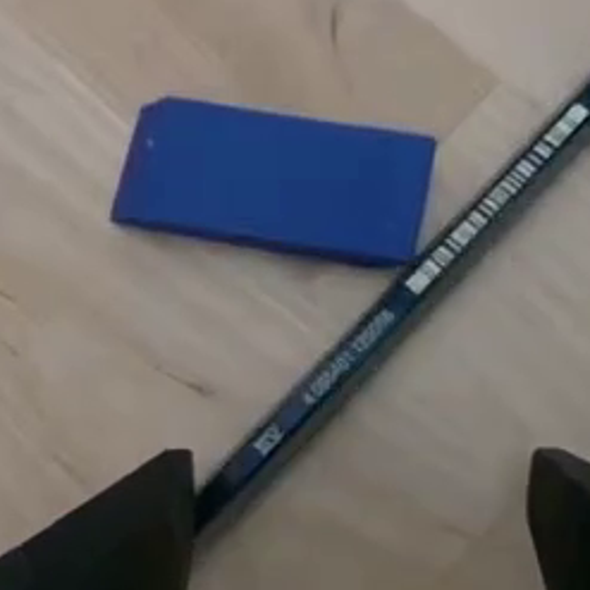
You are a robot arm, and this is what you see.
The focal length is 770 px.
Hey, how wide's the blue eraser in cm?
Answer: 2.2 cm
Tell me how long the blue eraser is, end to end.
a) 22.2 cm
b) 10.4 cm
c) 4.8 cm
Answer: c
